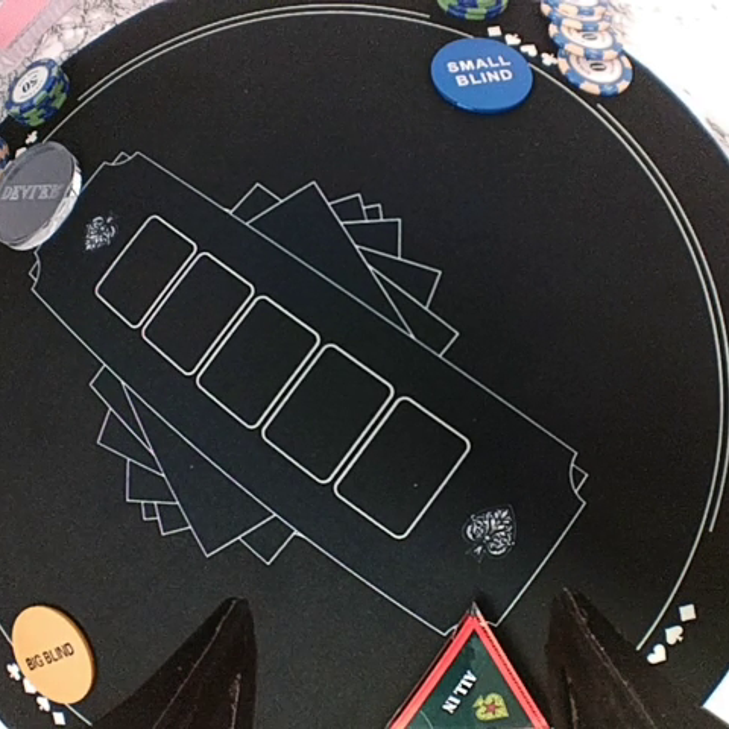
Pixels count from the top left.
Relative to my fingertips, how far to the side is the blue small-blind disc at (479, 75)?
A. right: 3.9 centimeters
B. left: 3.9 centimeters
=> A
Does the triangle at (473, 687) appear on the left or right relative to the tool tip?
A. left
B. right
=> B
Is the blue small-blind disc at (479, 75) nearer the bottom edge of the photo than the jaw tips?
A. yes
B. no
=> B
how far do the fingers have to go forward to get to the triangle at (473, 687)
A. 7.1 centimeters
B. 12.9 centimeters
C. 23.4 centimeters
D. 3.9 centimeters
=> D
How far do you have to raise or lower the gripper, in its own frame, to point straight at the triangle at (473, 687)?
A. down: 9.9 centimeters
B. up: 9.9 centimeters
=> A
